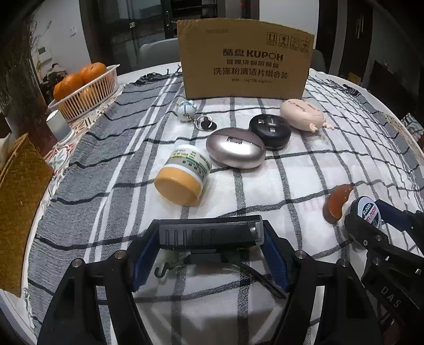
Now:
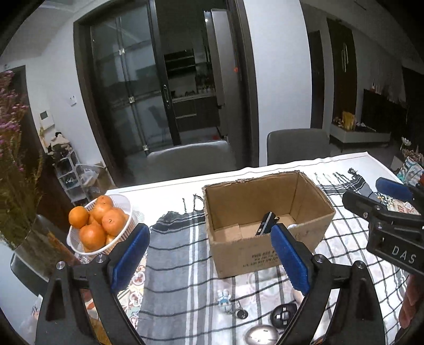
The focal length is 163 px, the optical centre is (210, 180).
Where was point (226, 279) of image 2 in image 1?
[195, 100]
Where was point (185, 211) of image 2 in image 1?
[167, 73]
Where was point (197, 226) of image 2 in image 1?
[175, 77]
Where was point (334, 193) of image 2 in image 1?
[325, 85]
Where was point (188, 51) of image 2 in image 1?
out of view
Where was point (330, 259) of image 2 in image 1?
[324, 112]
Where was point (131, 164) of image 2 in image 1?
hidden
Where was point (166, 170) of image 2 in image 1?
[157, 57]
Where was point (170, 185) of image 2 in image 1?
[157, 67]
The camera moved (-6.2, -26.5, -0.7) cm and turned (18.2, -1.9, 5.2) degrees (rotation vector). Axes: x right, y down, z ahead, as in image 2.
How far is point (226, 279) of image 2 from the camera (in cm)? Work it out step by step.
Match in image 1: (195, 100)
Lens distortion: too large to triangulate
Estimated depth ≈ 30.8 cm
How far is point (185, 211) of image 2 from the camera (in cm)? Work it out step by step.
Match in image 1: (167, 73)
Lens distortion: too large to triangulate
Estimated depth ≈ 50.0 cm
